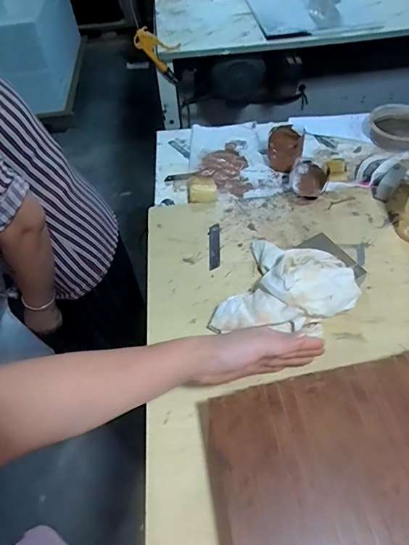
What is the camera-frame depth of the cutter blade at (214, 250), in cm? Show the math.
Opposite edges: (214, 224), (214, 269)
True size across the line of sight ≈ 7.5 cm
Apparent size = 269 − 224 = 45 px
Focal length ≈ 410 px
Depth = focal length × true size / apparent size = 410 × 7.5 / 45 = 68.3 cm
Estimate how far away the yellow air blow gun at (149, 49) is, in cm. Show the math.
Opposite edges: (134, 35), (178, 81)
True size across the line of sight ≈ 17.8 cm
Apparent size = √((178 − 134)² + (81 − 35)²) = 64 px
Depth = focal length × true size / apparent size = 410 × 17.8 / 64 = 114.0 cm
